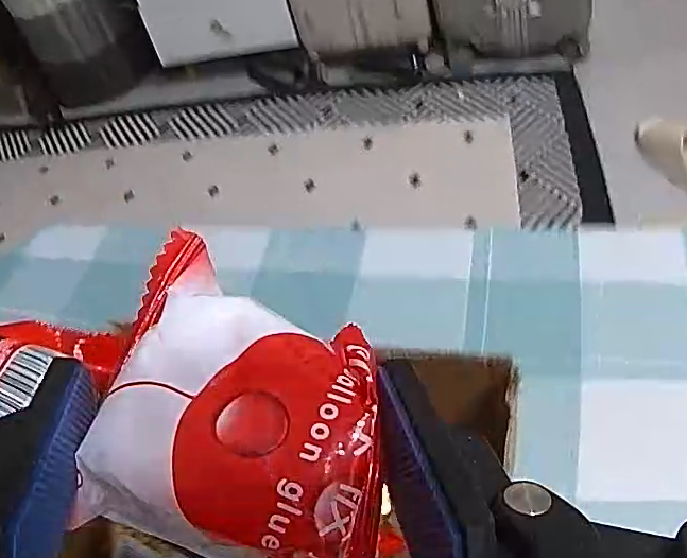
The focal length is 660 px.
As seen in the photo, which lies farther from the camera: the red-and-white bag at (254, 438) or the spot at (545, 281)? the spot at (545, 281)
what is distance of the spot at (640, 460) to the camera
[inches] approx. 13.1 inches
Can you estimate how far the red-and-white bag at (254, 438) is from the spot at (545, 281) in inches? approx. 14.0 inches
How much distance separates the camera from the spot at (151, 131) in inches? approx. 58.3 inches
Tell me the distance between the spot at (640, 460) and the spot at (624, 388). [inches] approx. 1.9 inches
How far from the spot at (664, 44) is the spot at (511, 283) in inches? approx. 49.3 inches
